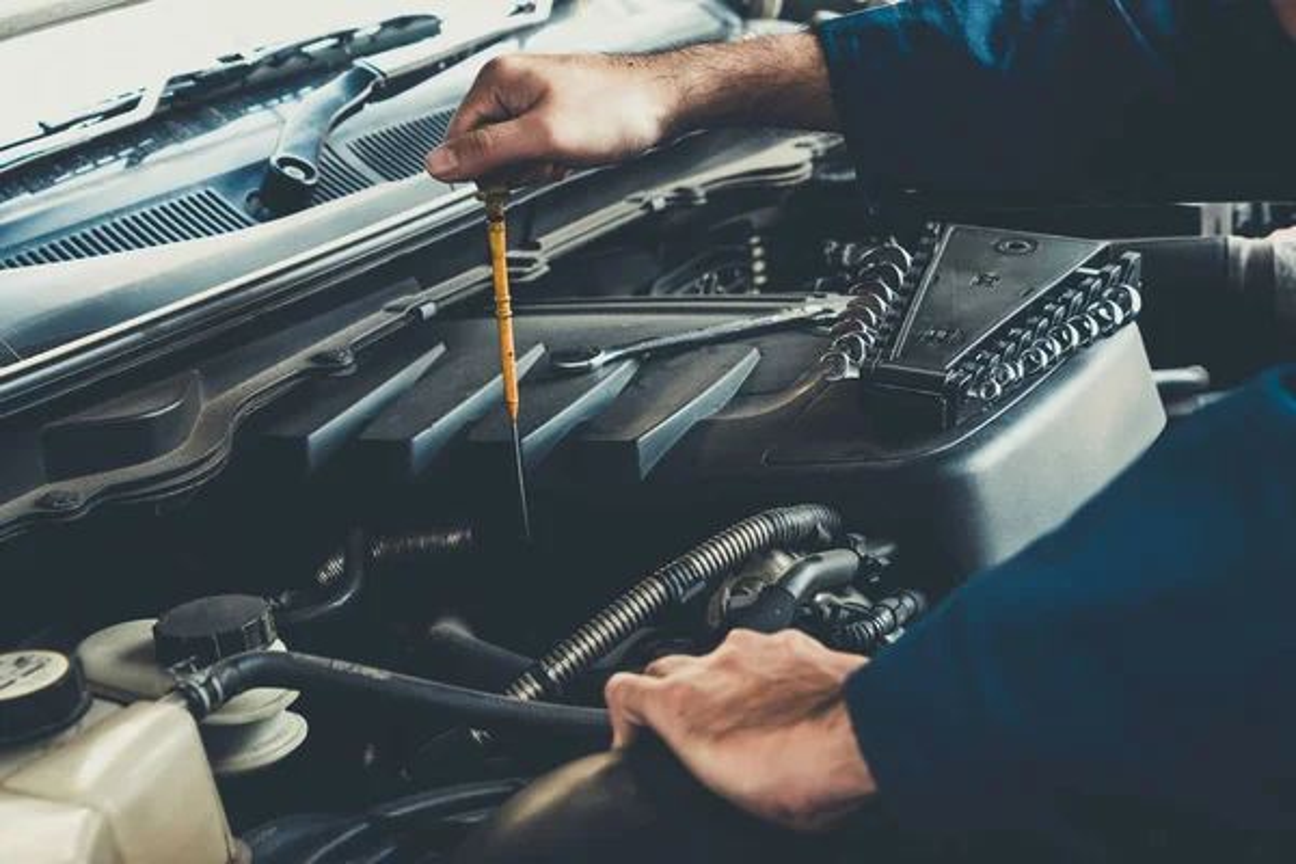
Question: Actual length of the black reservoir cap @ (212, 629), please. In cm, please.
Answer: 5.5

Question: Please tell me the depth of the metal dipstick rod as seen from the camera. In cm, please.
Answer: 123.6

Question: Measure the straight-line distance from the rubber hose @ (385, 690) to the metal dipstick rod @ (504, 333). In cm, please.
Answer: 25.2

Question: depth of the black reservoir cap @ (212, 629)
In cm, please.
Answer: 104.5

